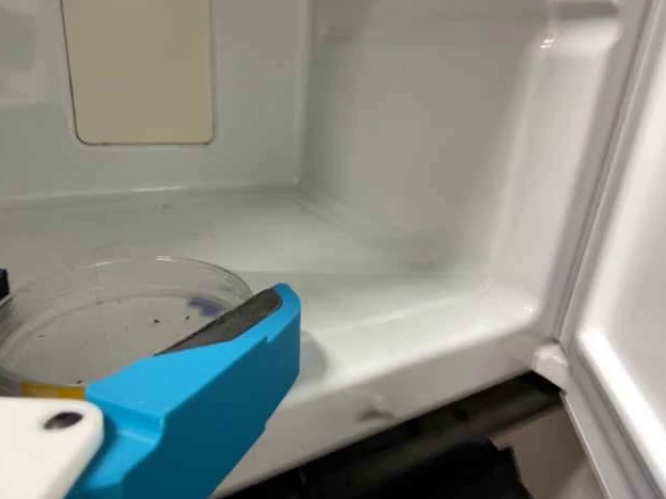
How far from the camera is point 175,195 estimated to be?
374mm

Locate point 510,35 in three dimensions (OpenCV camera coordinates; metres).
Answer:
(0.085, -0.103, 0.231)

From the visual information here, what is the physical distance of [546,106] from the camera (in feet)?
0.719

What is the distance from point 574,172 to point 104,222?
10.91 inches

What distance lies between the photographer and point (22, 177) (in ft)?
1.091

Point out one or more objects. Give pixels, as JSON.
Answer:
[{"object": "clear round petri dish", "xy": [106, 327]}]

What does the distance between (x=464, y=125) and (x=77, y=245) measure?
0.229 m

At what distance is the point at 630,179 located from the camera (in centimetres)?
19.0

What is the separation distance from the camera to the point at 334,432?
187 mm

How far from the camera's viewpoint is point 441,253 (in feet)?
0.938

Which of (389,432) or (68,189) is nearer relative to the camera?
(389,432)

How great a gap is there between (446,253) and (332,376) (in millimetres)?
129

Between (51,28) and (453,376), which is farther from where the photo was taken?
(51,28)

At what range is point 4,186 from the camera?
32.9cm

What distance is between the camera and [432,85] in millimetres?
279

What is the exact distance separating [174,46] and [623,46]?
0.281 m

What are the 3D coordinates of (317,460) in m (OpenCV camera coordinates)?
(-0.006, 0.086, 0.198)
